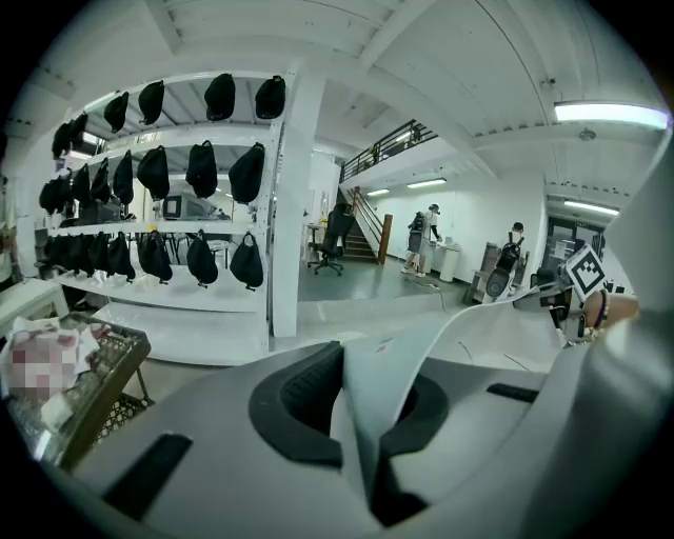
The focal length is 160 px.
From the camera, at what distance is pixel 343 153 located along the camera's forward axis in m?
5.775

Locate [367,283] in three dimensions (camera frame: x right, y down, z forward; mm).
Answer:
(410, 255, 2372)

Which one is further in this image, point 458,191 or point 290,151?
point 458,191

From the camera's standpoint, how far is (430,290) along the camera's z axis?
2419 millimetres

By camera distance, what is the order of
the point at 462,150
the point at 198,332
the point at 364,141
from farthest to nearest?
the point at 364,141 → the point at 462,150 → the point at 198,332

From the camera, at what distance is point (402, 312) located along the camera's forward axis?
82.00 inches

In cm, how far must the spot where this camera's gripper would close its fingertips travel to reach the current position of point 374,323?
184.4

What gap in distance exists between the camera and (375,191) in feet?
16.815

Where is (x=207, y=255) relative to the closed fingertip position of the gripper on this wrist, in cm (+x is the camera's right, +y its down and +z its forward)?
(-60.6, -10.6, 49.1)

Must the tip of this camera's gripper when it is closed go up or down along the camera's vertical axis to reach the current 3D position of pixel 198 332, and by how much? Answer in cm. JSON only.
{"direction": "down", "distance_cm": 46.6}

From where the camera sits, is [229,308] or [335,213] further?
[335,213]

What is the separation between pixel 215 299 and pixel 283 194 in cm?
84.6

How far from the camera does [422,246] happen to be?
3479mm

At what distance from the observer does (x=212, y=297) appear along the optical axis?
2.410ft

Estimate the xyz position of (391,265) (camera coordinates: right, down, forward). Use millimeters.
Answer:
(1267, -27, 3819)

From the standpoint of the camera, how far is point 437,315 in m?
2.168

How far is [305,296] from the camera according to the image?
5.558 feet

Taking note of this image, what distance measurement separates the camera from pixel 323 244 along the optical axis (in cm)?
237.1

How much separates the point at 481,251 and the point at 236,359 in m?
4.114

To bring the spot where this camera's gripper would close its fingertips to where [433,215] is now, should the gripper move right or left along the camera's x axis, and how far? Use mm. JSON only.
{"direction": "right", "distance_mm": 1949}

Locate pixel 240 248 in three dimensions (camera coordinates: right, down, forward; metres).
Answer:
(-0.447, -0.081, 0.648)

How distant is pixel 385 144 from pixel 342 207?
141.35 inches

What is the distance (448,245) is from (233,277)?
3836mm

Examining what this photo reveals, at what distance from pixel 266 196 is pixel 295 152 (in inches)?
25.43

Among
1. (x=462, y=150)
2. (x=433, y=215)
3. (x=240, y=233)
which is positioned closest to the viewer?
(x=240, y=233)

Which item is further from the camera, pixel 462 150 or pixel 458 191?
pixel 458 191

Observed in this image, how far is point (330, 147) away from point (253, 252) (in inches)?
269.30
